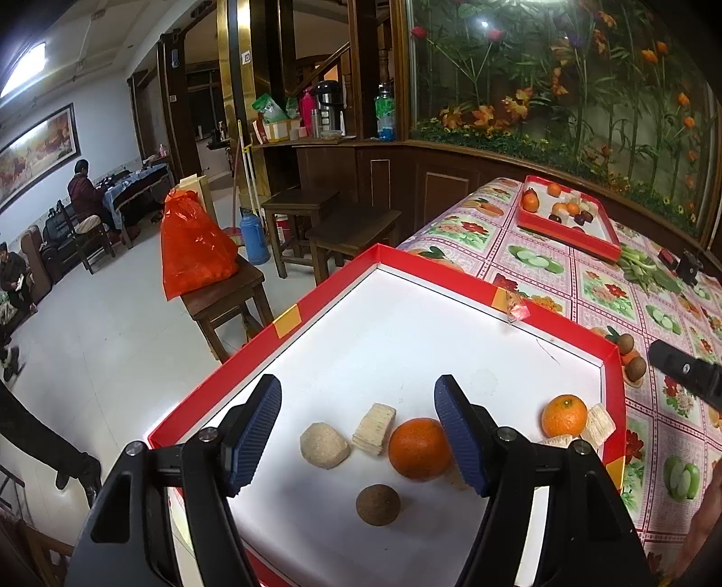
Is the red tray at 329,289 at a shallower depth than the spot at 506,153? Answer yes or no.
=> Yes
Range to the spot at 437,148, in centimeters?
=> 114.6 centimeters
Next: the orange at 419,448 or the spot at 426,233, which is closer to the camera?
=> The orange at 419,448
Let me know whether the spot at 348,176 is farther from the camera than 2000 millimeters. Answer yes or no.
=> No
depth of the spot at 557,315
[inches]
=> 7.7 inches
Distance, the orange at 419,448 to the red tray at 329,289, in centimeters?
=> 15.2 centimeters
